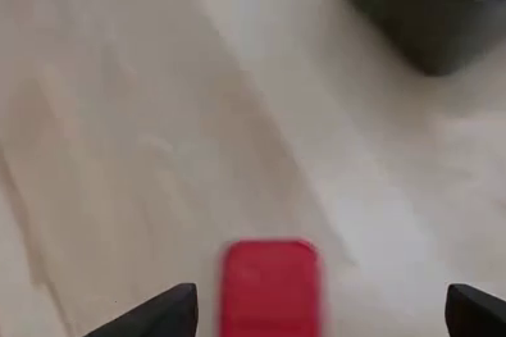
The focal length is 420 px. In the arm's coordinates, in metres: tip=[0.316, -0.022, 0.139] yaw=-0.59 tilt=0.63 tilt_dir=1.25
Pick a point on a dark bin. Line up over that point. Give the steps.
Dark bin: at (441, 27)
Where the gripper would land: (346, 316)
Offset right in the image: about 0.060 m
Offset up in the image: about 0.156 m
Image right, in the arm's axes = (cos(yaw), sin(yaw)) = (cos(-0.59), sin(-0.59)) = (0.831, -0.556)
Image up, in the arm's axes = (-sin(yaw), cos(yaw)) = (0.556, 0.831)
Move = offset right * image right + offset up * image up = 0.060 * (0.831, -0.556) + 0.156 * (0.556, 0.831) = (0.137, 0.096) m
New position = tip + move = (0.316, -0.022) + (0.137, 0.096) = (0.453, 0.074) m
Distance to move = sqrt(0.137^2 + 0.096^2) = 0.167 m
Lined up already (within 0.02 m)? 0.167 >= 0.02, so no
